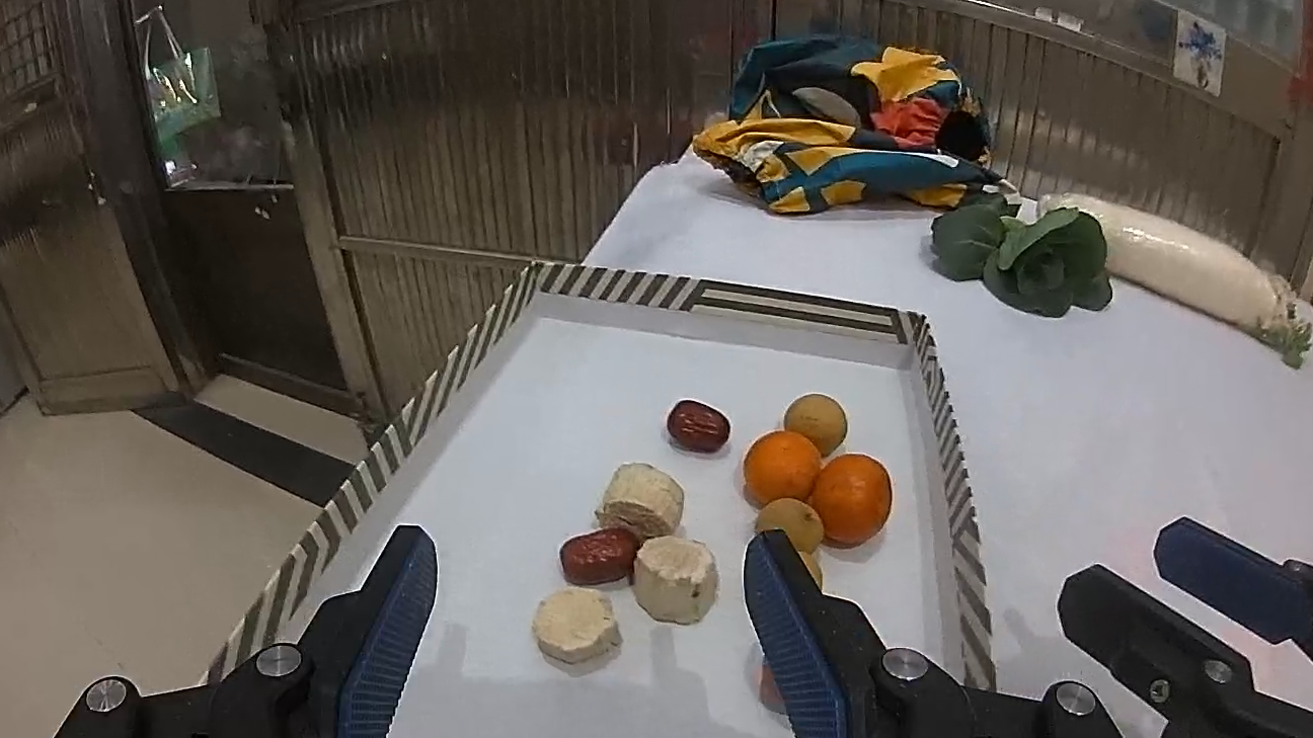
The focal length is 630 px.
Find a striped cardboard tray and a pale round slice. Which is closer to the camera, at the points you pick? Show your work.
Striped cardboard tray: pixel (593, 305), depth ≈ 35.0 cm
Pale round slice: pixel (575, 625), depth ≈ 18.8 cm
Comparison: 18.8 < 35.0
Answer: pale round slice
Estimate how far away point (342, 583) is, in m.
0.213
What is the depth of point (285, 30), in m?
0.819
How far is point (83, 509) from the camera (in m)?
1.277
